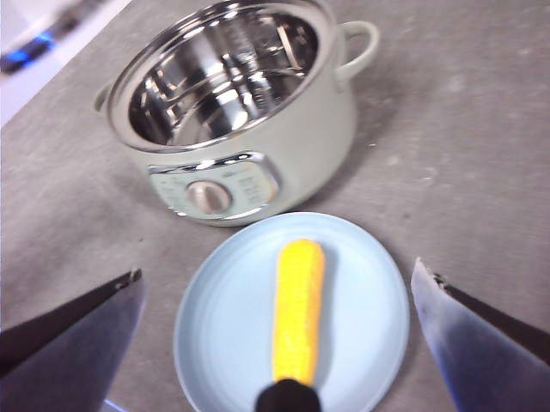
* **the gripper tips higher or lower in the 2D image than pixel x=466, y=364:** Higher
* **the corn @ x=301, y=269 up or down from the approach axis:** Down
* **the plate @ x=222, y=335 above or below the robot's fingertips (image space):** Below
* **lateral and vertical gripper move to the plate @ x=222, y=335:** Left 0.053 m and down 0.164 m
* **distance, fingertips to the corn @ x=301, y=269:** 0.195 m
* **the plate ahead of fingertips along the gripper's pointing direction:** 0.168 m
